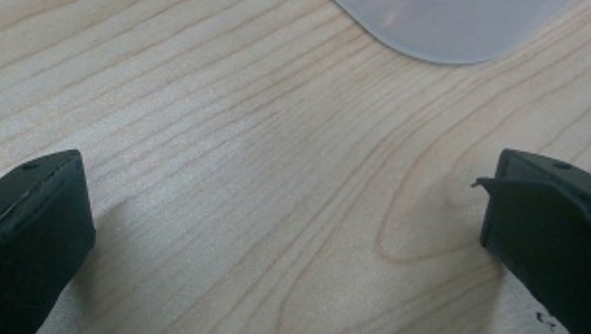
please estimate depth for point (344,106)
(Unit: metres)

about 0.115 metres

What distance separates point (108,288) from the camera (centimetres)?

about 9.0 centimetres

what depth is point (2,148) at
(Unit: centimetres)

about 10.0 centimetres

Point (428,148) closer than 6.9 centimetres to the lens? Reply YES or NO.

NO

